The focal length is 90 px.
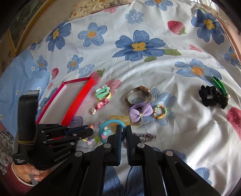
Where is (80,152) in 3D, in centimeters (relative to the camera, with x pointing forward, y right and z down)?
(6.5, -3.6, 4.1)

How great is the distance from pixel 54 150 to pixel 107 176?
0.092 m

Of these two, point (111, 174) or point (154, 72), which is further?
point (154, 72)

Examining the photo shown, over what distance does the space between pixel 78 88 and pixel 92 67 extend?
16.8 cm

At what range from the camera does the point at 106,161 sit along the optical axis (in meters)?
0.063

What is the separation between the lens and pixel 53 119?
276 mm

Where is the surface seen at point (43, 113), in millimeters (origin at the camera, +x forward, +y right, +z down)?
(300, -348, 47)

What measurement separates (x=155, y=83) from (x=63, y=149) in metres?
0.249

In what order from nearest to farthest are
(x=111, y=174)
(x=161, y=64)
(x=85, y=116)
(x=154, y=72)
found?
1. (x=111, y=174)
2. (x=85, y=116)
3. (x=154, y=72)
4. (x=161, y=64)

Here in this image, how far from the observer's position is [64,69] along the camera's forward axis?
1.811 ft

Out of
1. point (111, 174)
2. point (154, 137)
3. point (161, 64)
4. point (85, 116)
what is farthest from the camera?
point (161, 64)

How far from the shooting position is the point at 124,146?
0.154 metres

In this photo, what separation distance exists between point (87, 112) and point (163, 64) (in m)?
0.293

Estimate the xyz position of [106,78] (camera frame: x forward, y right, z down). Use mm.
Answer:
(343, -62, -95)

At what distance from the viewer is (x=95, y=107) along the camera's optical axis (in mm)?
248

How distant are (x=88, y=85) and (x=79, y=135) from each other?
0.620ft

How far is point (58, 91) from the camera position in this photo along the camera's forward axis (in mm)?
374

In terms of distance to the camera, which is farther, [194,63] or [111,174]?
[194,63]

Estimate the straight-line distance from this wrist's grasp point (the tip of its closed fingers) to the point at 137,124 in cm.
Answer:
6.2

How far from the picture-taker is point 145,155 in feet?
0.209

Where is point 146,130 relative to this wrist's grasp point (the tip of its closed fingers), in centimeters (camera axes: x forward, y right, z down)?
(3.6, 4.5, 1.5)

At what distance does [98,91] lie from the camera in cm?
28.4

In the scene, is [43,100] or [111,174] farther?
[43,100]

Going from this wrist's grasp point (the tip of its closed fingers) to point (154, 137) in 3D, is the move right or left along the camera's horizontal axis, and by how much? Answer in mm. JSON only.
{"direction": "right", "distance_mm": 55}

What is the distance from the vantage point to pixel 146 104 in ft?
0.599

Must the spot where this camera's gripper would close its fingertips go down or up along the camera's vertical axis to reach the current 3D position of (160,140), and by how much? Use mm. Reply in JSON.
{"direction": "down", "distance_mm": 28}

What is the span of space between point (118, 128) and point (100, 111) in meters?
0.142
